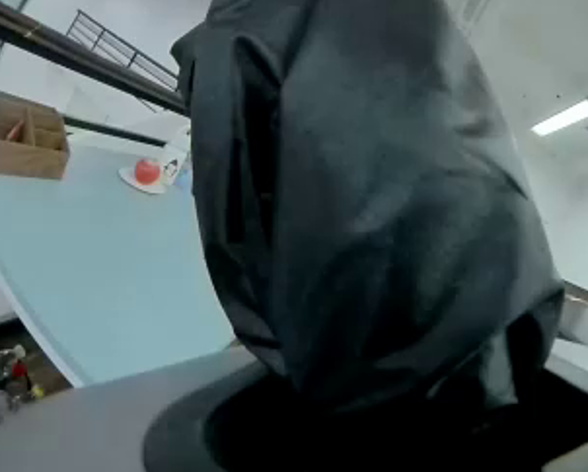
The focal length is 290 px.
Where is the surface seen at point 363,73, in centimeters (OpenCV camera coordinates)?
(1.4, -3.7, 6.0)

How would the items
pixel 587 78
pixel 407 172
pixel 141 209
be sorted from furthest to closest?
pixel 587 78
pixel 141 209
pixel 407 172

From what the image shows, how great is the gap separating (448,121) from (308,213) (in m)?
0.038

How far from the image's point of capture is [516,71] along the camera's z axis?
2.546 m

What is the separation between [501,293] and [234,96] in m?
0.078

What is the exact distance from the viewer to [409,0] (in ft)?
0.184

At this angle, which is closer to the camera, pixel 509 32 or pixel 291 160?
pixel 291 160

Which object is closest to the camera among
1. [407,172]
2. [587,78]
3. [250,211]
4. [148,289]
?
[407,172]

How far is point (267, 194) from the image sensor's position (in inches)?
2.95

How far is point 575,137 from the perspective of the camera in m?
2.544

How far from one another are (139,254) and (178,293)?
0.122 m

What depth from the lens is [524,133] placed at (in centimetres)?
324.3

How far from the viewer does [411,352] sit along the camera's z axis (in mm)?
60

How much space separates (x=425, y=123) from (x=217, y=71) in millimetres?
54

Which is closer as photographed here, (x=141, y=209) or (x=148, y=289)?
(x=148, y=289)

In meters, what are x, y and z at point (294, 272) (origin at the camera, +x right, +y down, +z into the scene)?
(0.000, 0.008, 0.069)

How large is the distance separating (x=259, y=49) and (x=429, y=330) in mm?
77

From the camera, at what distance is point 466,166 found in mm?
53

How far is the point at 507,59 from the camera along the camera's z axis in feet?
8.201

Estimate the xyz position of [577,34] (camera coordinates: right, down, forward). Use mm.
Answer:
(2457, -1883, 1440)

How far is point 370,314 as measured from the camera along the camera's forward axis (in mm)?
64

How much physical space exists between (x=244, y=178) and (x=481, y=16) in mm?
3697

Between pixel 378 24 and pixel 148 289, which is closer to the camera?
pixel 378 24
